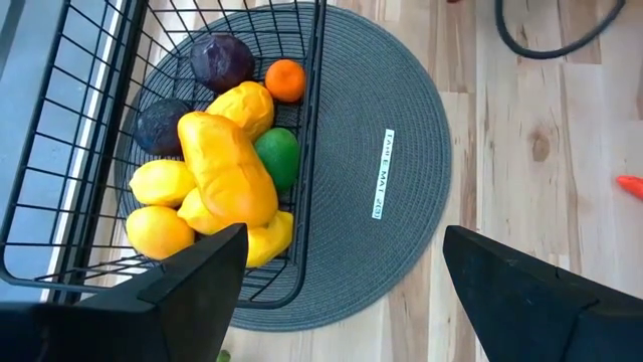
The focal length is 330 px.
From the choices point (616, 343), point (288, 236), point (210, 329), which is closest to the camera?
point (616, 343)

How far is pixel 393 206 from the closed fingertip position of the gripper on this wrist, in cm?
23.1

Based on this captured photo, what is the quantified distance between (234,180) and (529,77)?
1.074 ft

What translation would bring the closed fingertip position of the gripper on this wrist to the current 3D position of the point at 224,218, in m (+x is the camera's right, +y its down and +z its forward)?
(-0.092, 0.009, 0.160)

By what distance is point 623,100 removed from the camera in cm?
33.6

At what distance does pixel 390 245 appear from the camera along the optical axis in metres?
0.325

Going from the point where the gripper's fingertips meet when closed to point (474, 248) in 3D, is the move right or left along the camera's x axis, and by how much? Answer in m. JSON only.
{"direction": "right", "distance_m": 0.032}

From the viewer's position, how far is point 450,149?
33.9cm

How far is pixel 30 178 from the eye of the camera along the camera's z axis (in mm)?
365

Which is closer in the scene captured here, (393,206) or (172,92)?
(393,206)

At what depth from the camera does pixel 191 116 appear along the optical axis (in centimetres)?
27.4

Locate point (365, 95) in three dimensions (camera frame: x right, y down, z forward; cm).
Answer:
(4.6, -9.9, 36.0)

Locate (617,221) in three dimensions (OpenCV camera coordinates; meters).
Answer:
(0.286, 0.036, 0.313)

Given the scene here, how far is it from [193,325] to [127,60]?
0.421 metres

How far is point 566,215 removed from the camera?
31.8 cm

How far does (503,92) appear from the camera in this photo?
1.143 feet

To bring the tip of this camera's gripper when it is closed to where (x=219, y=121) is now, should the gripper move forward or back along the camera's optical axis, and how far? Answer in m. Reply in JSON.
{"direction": "forward", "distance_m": 0.167}

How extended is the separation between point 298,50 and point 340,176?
155mm

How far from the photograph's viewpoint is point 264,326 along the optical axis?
1.050 ft

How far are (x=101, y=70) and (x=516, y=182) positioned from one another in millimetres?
483

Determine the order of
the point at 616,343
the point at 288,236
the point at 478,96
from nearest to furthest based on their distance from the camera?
the point at 616,343
the point at 288,236
the point at 478,96

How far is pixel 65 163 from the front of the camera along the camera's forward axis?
0.366 m

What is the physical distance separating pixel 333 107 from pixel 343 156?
0.191ft

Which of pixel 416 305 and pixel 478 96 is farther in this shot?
pixel 478 96

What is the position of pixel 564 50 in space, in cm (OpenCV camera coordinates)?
(26.3, -14.6, 35.2)

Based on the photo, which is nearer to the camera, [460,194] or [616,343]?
[616,343]

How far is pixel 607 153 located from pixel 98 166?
0.537 metres
